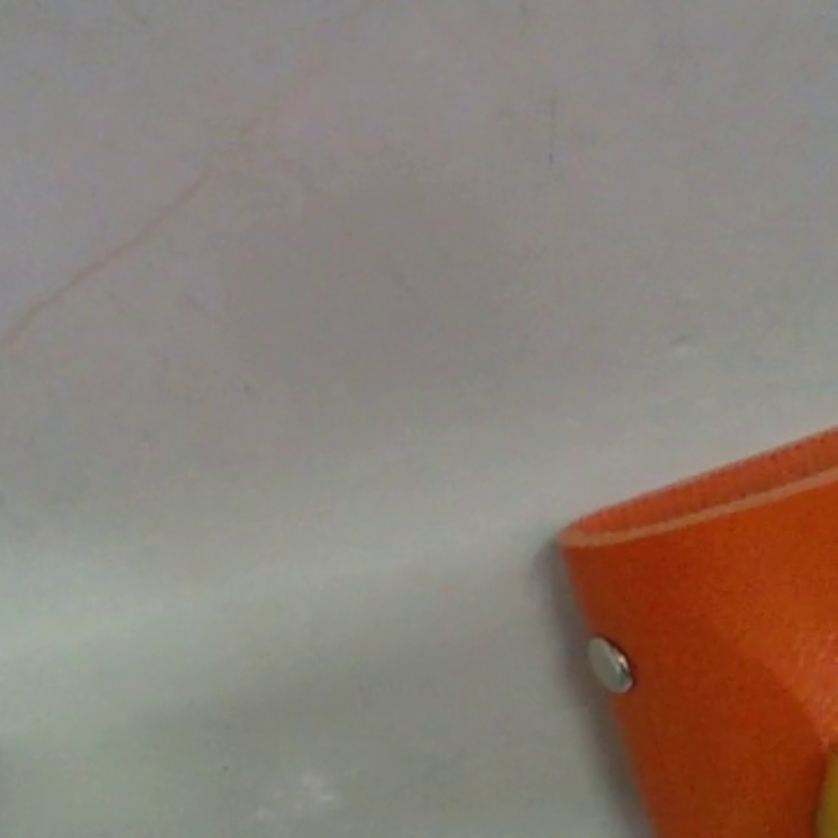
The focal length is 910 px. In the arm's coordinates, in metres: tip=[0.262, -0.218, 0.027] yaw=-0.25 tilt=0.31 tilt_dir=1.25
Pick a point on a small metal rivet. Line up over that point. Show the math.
Small metal rivet: at (610, 666)
Spot straight below the gripper: (362, 739)
Offset right in the image ≈ 0.026 m
Offset up in the image ≈ 0.012 m
Image right, in the arm's axes = (cos(yaw), sin(yaw)) = (cos(-0.25), sin(-0.25)) = (0.969, -0.247)
Image up, in the arm's axes = (-sin(yaw), cos(yaw)) = (0.247, 0.969)
Move = offset right × image right + offset up × image up = 0.026 × (0.969, -0.247) + 0.012 × (0.247, 0.969) = (0.028, 0.005) m
New position = tip + move = (0.262, -0.218) + (0.028, 0.005) = (0.290, -0.213) m
Distance to move = √(0.028² + 0.005²) = 0.028 m
Already lined up (within 0.02 m)? 0.028 ≥ 0.02, so no
